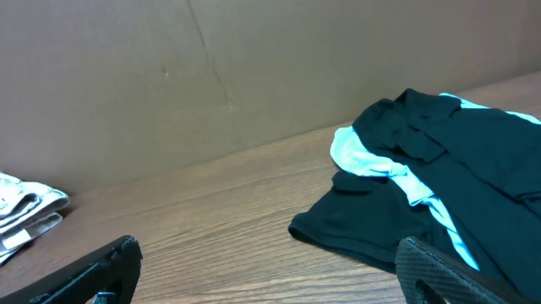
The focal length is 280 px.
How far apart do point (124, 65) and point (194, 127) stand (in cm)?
18.9

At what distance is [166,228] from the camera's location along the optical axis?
46.3 centimetres

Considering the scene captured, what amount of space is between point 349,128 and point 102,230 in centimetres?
52.1

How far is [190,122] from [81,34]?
26.4 cm

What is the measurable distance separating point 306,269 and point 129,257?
0.25 meters

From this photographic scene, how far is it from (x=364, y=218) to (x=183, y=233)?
27.7 cm

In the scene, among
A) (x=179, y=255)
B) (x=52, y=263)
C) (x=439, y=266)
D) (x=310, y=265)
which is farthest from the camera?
(x=52, y=263)

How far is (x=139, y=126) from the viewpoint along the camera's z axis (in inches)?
24.66

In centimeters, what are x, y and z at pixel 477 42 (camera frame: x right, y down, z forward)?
(41.2, -21.4, 53.5)

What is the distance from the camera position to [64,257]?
479 millimetres

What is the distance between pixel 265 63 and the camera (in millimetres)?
556

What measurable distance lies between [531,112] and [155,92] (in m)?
0.68

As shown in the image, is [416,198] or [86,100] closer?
[416,198]

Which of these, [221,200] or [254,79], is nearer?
[221,200]

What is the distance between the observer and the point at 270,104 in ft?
1.96

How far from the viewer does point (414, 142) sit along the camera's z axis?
0.38 m

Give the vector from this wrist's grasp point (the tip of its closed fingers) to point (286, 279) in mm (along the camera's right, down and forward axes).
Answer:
(21, 107, 206)

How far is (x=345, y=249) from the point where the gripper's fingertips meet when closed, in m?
0.24

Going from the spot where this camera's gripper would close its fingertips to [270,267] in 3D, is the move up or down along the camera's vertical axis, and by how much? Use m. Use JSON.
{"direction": "down", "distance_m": 0.103}

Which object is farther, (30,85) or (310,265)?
(30,85)

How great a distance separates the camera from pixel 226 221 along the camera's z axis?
428 millimetres

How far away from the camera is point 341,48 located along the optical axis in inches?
21.31

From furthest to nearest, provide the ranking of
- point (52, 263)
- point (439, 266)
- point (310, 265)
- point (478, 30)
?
point (478, 30) → point (52, 263) → point (310, 265) → point (439, 266)

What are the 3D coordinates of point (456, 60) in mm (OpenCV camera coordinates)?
(382, -184, 551)

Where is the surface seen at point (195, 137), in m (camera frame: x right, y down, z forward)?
(-0.169, -0.032, 0.640)

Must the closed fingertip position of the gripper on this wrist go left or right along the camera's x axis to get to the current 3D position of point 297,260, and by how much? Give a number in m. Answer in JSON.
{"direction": "right", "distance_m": 0.034}

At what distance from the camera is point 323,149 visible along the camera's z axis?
0.54 meters
